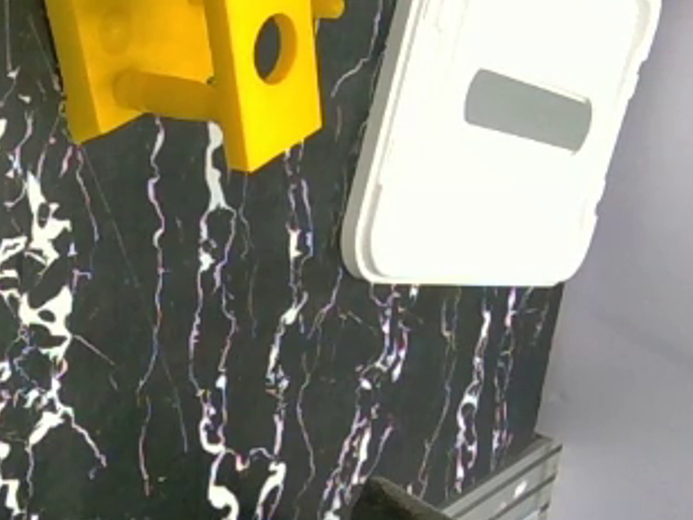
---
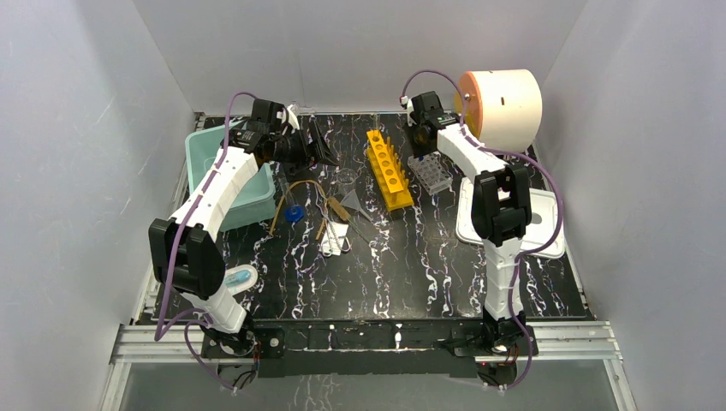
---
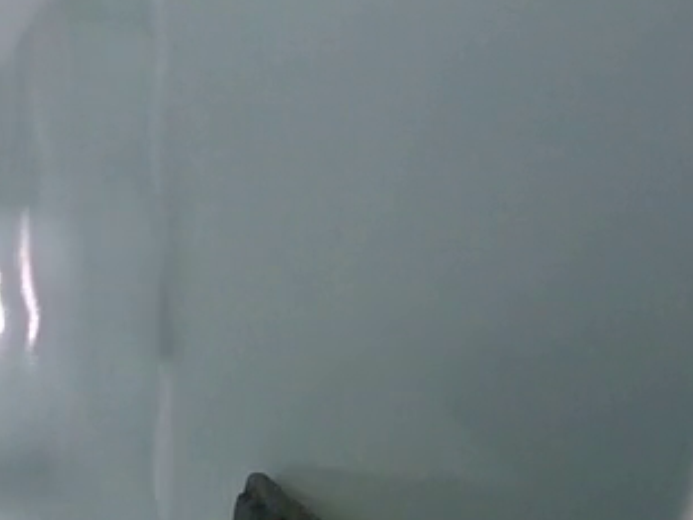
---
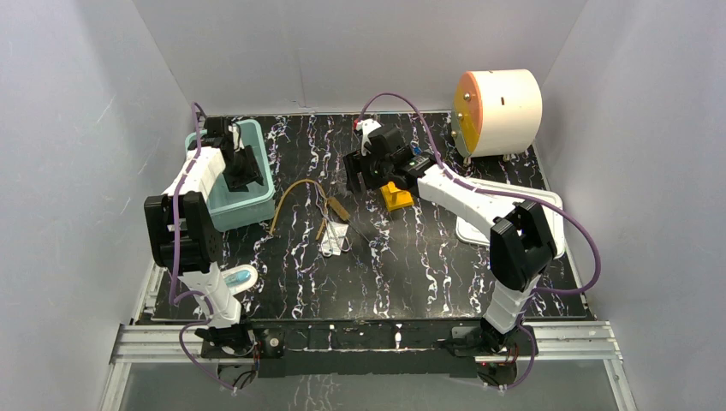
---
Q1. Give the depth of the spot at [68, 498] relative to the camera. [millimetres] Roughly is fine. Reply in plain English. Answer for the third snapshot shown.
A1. It's 217 mm away.

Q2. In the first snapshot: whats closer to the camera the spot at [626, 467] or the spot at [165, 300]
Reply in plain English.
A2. That would be the spot at [165, 300].

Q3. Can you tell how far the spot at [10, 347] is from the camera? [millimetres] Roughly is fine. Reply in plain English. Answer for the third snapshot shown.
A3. Its depth is about 199 mm.

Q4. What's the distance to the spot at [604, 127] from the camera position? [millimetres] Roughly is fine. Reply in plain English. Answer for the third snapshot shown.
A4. That's 99 mm.

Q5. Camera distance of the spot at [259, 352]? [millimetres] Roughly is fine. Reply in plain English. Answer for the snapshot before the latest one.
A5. Approximately 153 mm.

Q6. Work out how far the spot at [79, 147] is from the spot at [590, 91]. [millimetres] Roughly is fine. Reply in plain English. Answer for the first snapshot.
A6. Close to 418 mm.

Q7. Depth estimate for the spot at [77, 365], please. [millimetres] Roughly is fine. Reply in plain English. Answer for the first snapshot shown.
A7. Estimated at 406 mm.

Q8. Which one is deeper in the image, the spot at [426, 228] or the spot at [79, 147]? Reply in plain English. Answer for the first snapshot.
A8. Farther: the spot at [426, 228]

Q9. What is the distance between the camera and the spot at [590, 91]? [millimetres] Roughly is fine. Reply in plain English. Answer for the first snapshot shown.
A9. I'd say 703 mm.

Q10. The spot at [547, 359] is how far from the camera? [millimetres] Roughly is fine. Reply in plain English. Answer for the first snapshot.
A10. It's 821 mm away.

